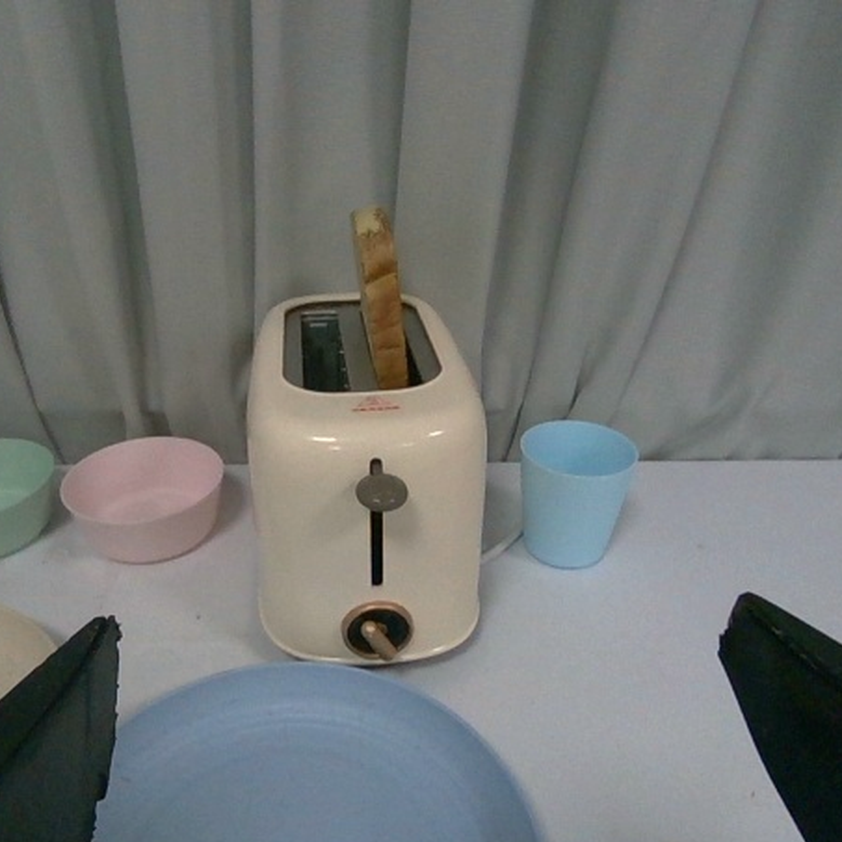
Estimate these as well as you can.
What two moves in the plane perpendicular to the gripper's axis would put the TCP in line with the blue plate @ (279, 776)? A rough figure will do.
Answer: Left by 34 millimetres, then down by 254 millimetres
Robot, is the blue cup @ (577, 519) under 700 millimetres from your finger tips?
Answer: Yes
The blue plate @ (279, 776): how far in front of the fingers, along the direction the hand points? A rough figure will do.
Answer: 163 millimetres
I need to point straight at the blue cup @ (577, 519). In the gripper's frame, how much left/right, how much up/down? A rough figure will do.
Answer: Right by 153 millimetres, then down by 212 millimetres
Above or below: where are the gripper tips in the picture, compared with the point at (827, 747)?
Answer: Above
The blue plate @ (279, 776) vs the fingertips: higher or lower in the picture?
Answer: Lower
